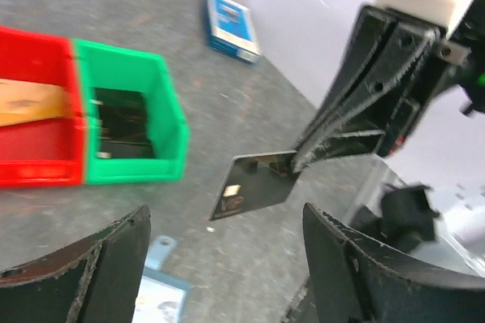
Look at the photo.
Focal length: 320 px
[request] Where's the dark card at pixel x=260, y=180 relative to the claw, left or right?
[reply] right
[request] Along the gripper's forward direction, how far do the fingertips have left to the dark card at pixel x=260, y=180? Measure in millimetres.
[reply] around 61mm
